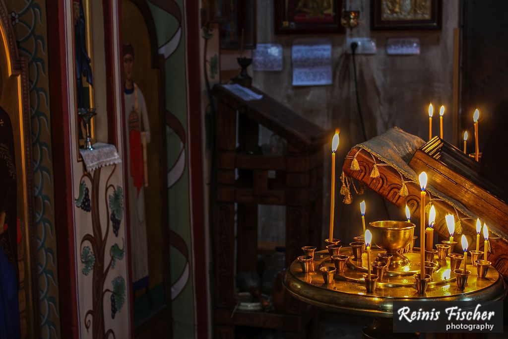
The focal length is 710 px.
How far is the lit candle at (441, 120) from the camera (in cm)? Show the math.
Edges: (442, 105), (440, 138)
Actual size ≈ 14.0 cm
Size in the image = √((442 − 440)² + (138 − 105)²) = 33 px
Depth = focal length × actual size ÷ size in the image = 710 × 14.0 ÷ 33 = 301.2 cm
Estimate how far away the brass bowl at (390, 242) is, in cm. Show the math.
Edges: (368, 228), (414, 228)
Actual size ≈ 15.2 cm
Size in the image = 414 − 368 = 46 px
Depth = focal length × actual size ÷ size in the image = 710 × 15.2 ÷ 46 = 234.6 cm
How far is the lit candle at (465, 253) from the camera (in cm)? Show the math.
Edges: (462, 234), (465, 273)
Actual size ≈ 12.6 cm
Size in the image = √((465 − 462)² + (273 − 234)²) = 39 px
Depth = focal length × actual size ÷ size in the image = 710 × 12.6 ÷ 39 = 229.4 cm
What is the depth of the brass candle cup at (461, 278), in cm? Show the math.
Edges: (461, 269), (461, 290)
Actual size ≈ 6.5 cm
Size in the image = 290 − 269 = 21 px
Depth = focal length × actual size ÷ size in the image = 710 × 6.5 ÷ 21 = 219.8 cm
